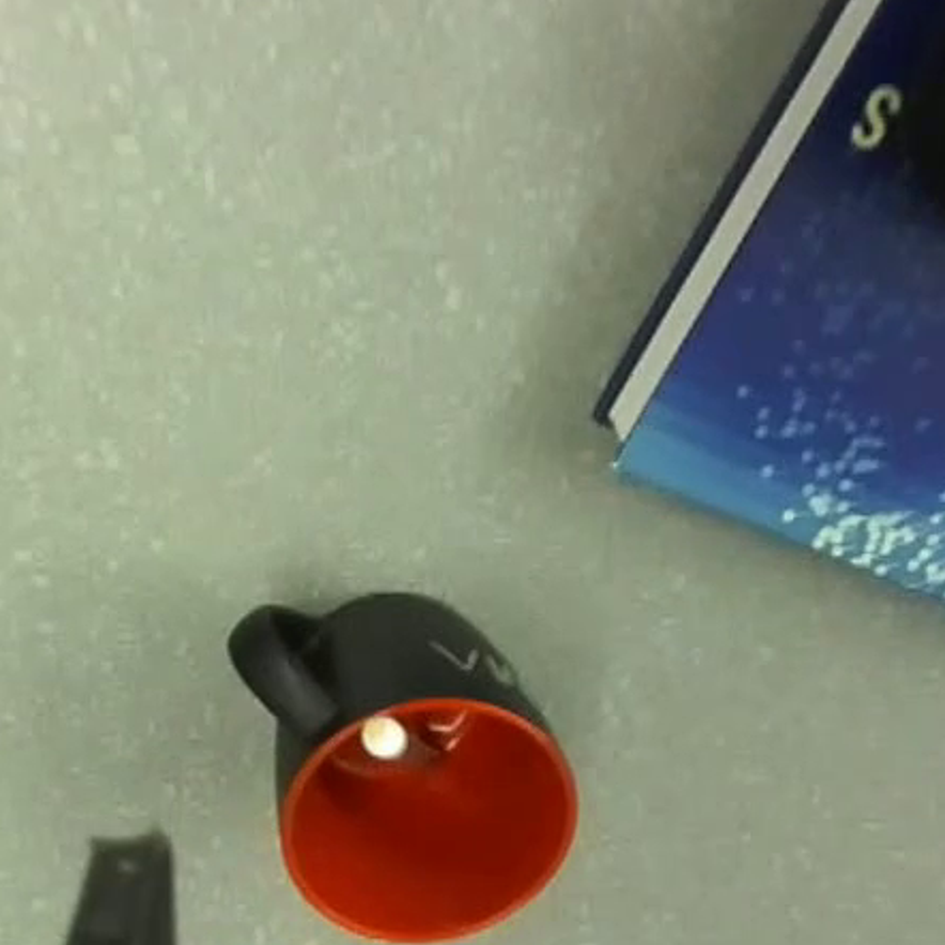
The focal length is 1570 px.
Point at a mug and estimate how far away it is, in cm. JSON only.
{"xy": [447, 770], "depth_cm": 52.7}
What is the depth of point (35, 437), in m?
0.479
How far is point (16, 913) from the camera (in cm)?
57.1
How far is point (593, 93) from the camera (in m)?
0.443
